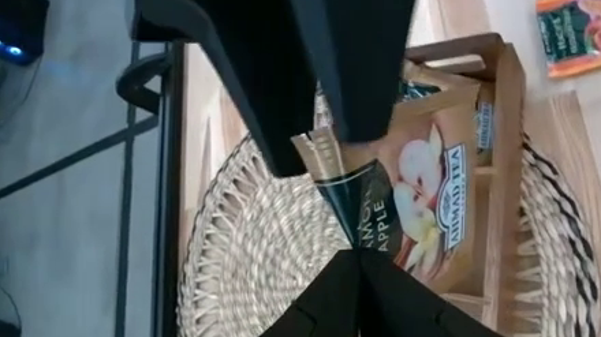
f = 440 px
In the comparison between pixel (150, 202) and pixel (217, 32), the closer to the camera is pixel (217, 32).
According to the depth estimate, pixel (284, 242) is 1.3 ft from the camera.
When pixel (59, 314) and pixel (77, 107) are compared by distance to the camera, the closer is pixel (59, 314).
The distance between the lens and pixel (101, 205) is 7.1 ft.
